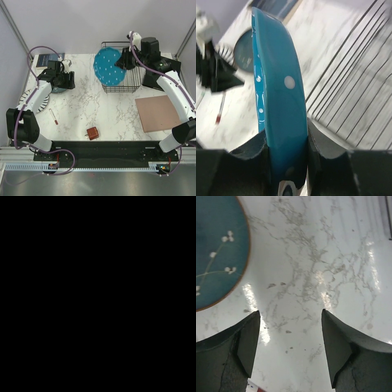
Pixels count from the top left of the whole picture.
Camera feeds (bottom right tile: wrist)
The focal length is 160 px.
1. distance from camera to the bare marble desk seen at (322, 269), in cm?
28.8cm
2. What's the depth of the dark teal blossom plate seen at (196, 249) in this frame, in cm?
24.1cm
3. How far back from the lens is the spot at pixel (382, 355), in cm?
5.1cm
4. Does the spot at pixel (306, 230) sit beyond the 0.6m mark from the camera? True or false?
False
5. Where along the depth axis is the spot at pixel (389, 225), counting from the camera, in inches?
11.5in
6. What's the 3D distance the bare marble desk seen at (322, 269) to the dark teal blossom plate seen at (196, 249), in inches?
8.2in
